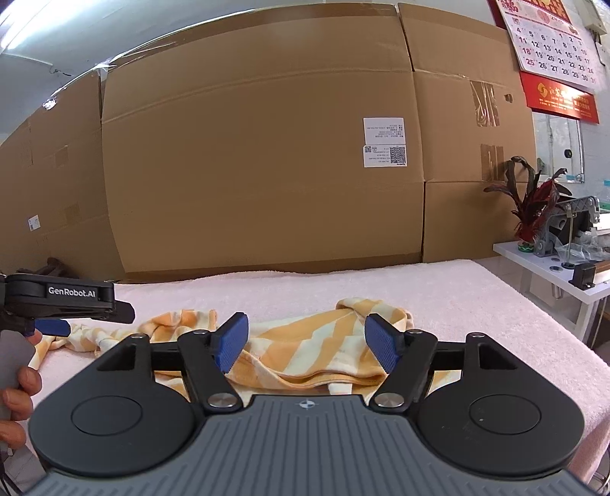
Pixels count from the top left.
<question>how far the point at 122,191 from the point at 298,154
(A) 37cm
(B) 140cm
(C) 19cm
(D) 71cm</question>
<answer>(A) 37cm</answer>
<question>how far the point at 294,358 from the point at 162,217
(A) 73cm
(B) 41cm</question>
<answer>(B) 41cm</answer>
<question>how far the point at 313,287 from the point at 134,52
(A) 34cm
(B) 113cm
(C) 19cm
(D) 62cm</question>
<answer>(D) 62cm</answer>
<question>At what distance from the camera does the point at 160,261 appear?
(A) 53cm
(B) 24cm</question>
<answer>(A) 53cm</answer>
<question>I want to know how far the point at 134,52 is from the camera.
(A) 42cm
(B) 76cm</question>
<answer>(A) 42cm</answer>
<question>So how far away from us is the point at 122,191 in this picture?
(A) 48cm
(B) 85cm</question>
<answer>(A) 48cm</answer>
